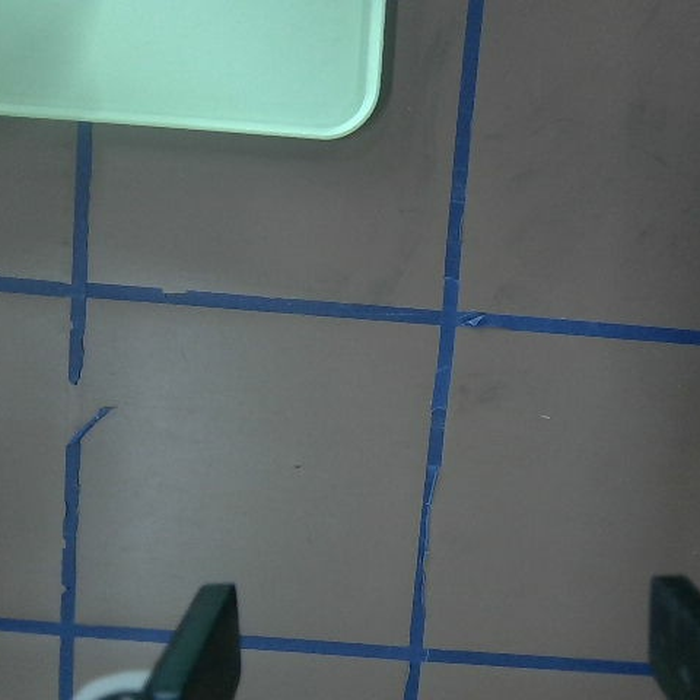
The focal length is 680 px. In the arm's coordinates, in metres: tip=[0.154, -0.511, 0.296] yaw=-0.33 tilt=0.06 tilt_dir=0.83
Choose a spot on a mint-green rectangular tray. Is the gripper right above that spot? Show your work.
Mint-green rectangular tray: pixel (251, 66)
Where the gripper would land: (401, 416)
Gap right in the image: about -0.089 m
Gap up in the image: about 0.226 m
Image right, in the arm's axes = (cos(yaw), sin(yaw)) = (cos(-0.33), sin(-0.33)) = (0.946, -0.324)
Image up, in the arm's axes = (-sin(yaw), cos(yaw)) = (0.324, 0.946)
Move = gap right * image right + gap up * image up = -0.089 * (0.946, -0.324) + 0.226 * (0.324, 0.946) = (-0.011, 0.243) m
Goal = tip + move = (0.154, -0.511) + (-0.011, 0.243) = (0.143, -0.268) m
Length of the move = sqrt((-0.011)^2 + 0.243^2) = 0.243 m
Lined up (within 0.02 m)? 0.243 >= 0.02, so no
